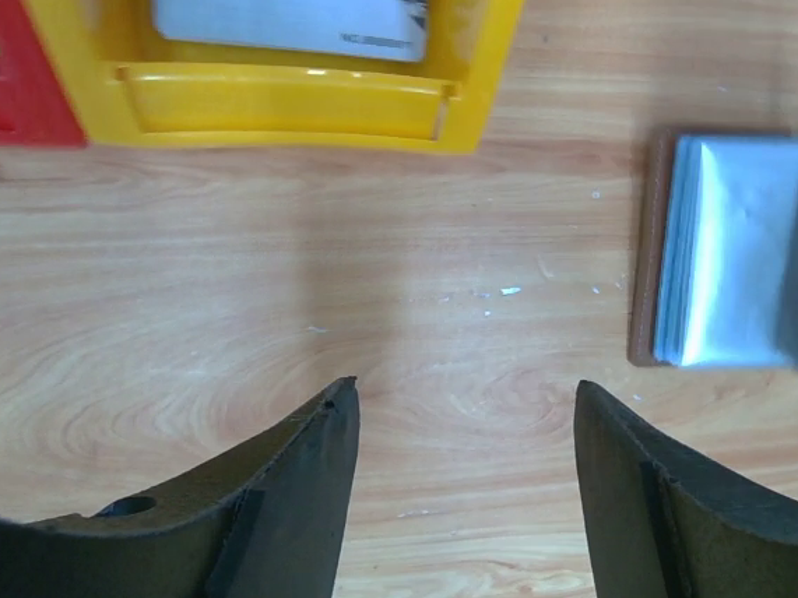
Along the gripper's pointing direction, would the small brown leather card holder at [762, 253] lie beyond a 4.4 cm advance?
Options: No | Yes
Yes
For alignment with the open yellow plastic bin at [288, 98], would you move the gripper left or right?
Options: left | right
left
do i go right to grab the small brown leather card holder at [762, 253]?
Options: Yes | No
Yes
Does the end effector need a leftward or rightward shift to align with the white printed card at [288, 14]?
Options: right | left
left
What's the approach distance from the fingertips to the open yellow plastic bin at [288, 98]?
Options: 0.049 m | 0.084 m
0.084 m
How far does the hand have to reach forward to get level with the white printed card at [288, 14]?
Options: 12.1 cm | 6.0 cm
12.1 cm
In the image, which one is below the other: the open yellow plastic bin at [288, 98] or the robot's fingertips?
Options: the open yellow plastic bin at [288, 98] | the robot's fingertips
the robot's fingertips
